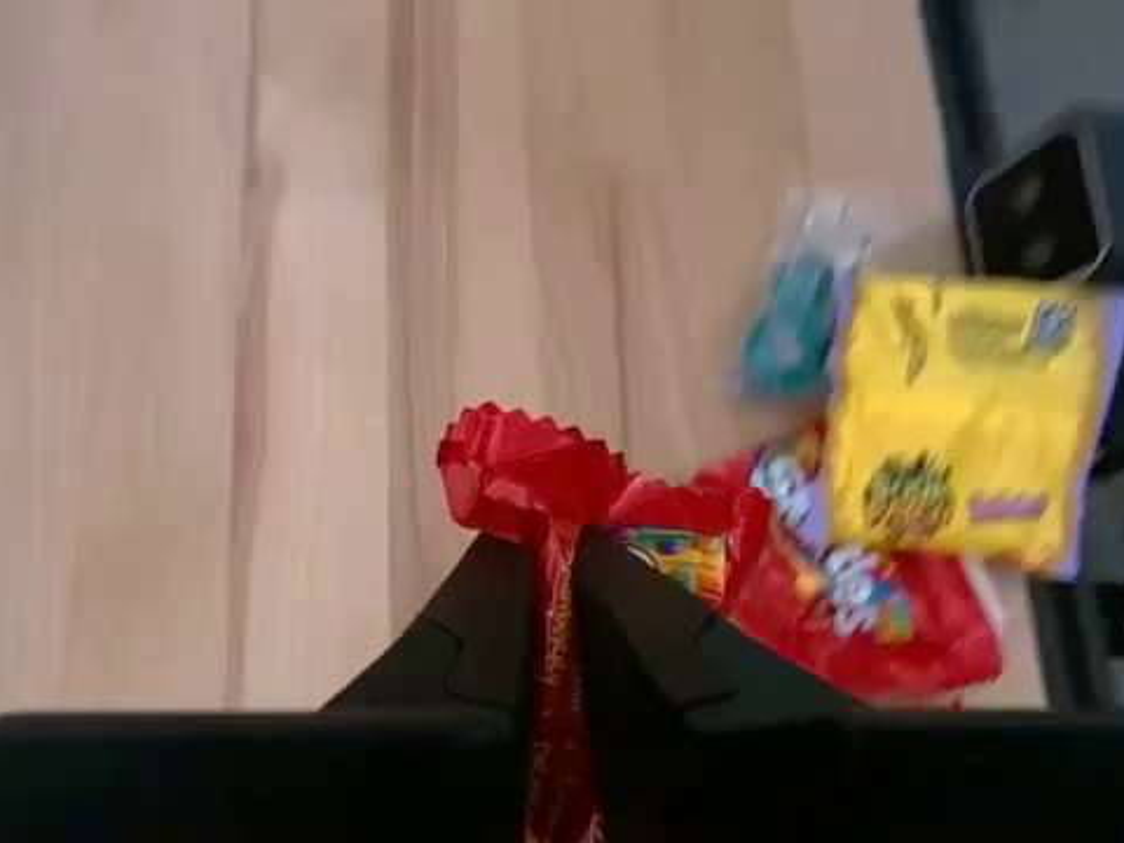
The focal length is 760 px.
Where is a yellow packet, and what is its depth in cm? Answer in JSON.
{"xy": [975, 359], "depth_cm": 20.9}
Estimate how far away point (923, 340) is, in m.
0.208
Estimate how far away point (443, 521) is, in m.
0.223
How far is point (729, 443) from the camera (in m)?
0.226
